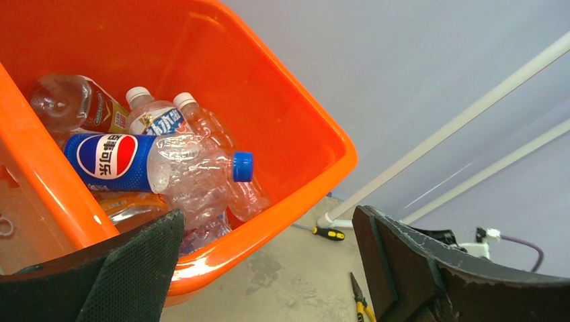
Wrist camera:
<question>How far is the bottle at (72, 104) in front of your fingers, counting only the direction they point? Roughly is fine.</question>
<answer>16 centimeters</answer>
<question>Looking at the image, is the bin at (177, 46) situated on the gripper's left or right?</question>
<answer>left</answer>
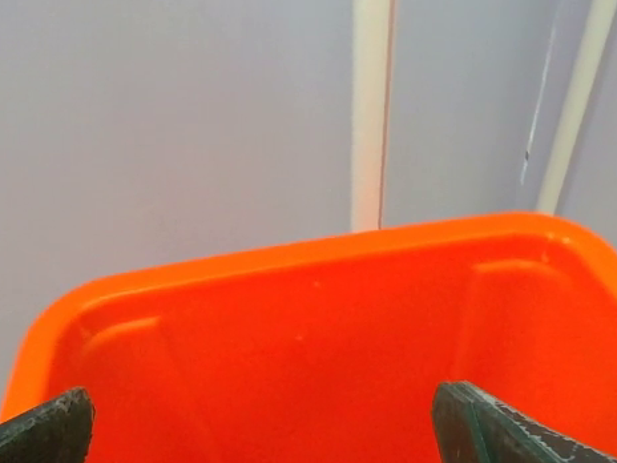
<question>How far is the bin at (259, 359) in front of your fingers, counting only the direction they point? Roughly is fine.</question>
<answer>11 centimeters</answer>
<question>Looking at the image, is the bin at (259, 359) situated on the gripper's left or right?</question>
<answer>left</answer>
